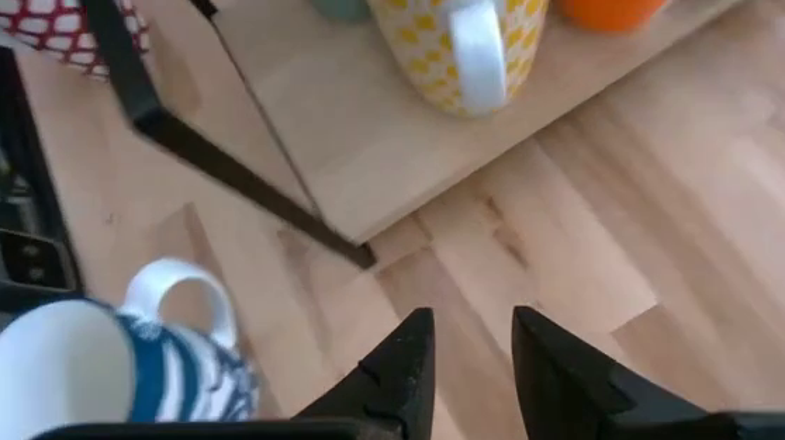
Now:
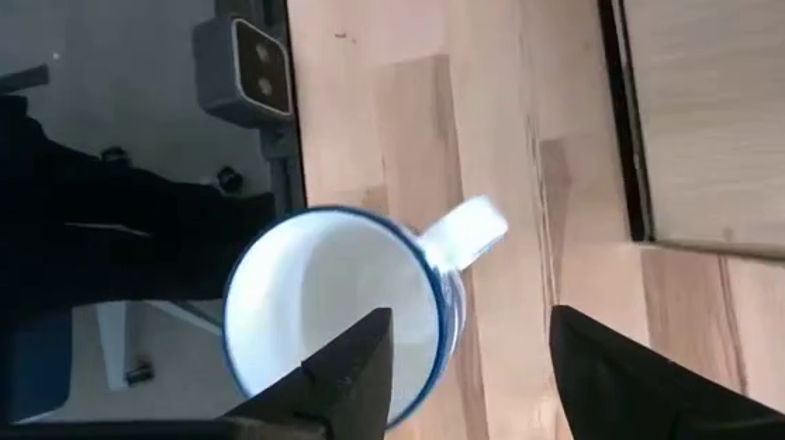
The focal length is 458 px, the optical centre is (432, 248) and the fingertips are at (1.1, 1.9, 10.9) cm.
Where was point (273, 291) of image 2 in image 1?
[27, 382]
